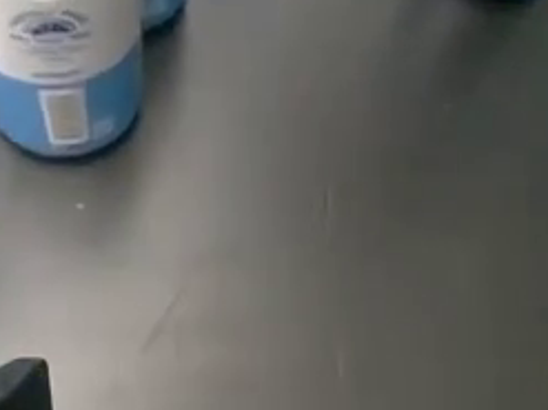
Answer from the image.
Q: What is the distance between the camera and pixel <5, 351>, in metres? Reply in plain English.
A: Pixel <5, 351> appears at a camera distance of 0.269 metres.
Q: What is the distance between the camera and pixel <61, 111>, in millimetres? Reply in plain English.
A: The distance from the camera to pixel <61, 111> is 266 millimetres.
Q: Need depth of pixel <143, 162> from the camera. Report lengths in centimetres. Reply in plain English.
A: Seen from the camera, pixel <143, 162> lies at a depth of 31.3 centimetres.
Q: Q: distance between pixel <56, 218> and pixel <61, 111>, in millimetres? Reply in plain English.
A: The direct distance between pixel <56, 218> and pixel <61, 111> works out to 51 millimetres.
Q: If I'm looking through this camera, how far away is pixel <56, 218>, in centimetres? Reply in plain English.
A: From the viewpoint of this photo, pixel <56, 218> is 29.5 centimetres away.
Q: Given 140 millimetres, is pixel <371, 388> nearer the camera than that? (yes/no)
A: No.
